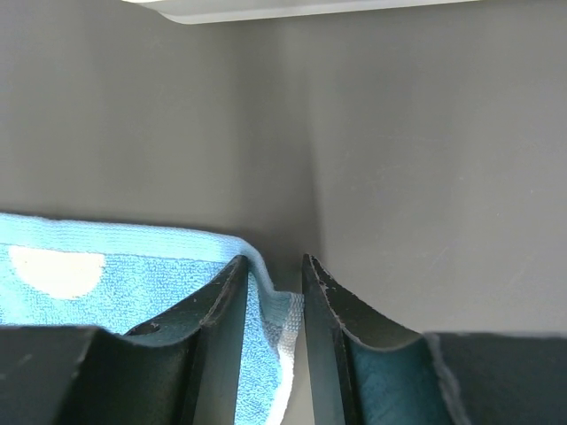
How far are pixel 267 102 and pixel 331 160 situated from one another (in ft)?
0.113

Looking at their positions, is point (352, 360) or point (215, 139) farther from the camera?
point (215, 139)

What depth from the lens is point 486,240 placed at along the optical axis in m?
0.144

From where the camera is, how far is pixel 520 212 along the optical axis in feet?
0.462

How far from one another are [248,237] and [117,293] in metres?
0.068

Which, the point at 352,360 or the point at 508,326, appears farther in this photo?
the point at 508,326

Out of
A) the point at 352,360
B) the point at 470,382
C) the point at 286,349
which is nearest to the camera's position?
the point at 470,382

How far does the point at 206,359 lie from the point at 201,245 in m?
0.093

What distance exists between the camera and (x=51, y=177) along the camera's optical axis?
149 mm

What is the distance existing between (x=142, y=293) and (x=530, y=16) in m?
0.192

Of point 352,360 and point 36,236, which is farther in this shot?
point 36,236

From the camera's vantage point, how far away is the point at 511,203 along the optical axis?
5.51 inches

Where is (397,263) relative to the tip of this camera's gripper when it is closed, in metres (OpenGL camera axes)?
(0.053, 0.000, 0.000)

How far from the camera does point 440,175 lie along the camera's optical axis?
13.9 centimetres

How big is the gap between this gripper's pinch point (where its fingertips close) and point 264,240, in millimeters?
10

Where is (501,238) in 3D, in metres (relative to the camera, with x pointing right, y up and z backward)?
(0.091, -0.010, -0.144)

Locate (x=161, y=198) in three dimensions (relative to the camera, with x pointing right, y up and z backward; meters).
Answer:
(-0.052, 0.007, -0.149)

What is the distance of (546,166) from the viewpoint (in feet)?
0.445

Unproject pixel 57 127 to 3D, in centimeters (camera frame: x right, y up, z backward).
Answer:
(-9.5, 3.7, -14.4)

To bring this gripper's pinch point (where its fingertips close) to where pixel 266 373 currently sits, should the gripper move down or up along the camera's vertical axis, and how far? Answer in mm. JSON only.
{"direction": "down", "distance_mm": 55}

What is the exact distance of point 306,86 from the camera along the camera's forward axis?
134 millimetres

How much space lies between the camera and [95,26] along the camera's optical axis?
134 mm

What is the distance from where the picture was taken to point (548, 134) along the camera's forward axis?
0.436ft

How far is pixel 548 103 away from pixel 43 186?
20.9 cm

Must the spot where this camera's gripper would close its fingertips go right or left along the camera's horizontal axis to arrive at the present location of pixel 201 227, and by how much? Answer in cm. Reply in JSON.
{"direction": "left", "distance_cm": 3.2}

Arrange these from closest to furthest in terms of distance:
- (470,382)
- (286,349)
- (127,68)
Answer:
(470,382), (127,68), (286,349)

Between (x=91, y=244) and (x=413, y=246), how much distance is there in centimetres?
14.2
